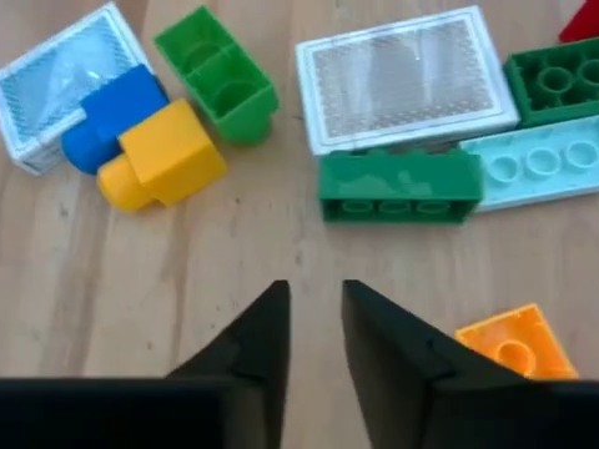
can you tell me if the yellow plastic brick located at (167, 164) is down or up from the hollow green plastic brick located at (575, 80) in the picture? down
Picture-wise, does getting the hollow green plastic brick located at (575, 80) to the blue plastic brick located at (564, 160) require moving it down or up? down
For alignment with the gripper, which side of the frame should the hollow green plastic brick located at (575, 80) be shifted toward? left
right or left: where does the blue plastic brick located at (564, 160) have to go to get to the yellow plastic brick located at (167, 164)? left
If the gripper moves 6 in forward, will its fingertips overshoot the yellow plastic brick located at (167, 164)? yes
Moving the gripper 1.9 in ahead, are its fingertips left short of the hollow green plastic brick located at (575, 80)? yes
